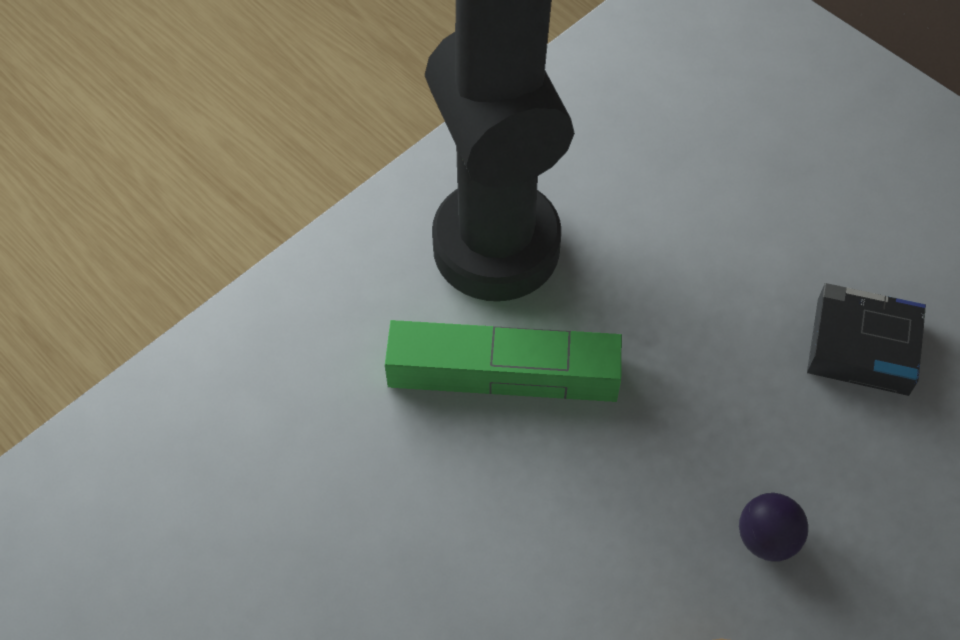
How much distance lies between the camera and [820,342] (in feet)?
3.296

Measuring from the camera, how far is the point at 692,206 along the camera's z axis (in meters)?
1.108

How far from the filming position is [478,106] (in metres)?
0.876

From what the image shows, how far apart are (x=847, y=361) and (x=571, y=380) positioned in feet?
0.726

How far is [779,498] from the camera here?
3.005 ft

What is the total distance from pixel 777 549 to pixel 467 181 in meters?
0.358

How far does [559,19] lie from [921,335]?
1.191 meters

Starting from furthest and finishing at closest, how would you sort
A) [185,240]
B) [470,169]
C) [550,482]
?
[185,240] → [550,482] → [470,169]

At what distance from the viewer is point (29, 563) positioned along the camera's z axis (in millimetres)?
941

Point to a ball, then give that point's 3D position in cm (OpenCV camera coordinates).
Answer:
(773, 527), at (21.1, 14.9, 90.2)

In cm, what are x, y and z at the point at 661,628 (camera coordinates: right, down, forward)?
(13.2, 22.5, 91.3)

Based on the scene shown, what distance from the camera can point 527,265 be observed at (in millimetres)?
1035

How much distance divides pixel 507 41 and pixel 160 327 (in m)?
1.066

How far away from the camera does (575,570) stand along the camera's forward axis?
936mm

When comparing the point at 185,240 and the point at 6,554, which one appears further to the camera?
the point at 185,240

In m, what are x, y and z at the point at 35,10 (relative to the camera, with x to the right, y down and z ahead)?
(-0.737, -0.513, 2.076)

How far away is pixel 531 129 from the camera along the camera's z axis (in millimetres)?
884

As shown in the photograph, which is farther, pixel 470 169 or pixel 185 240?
pixel 185 240
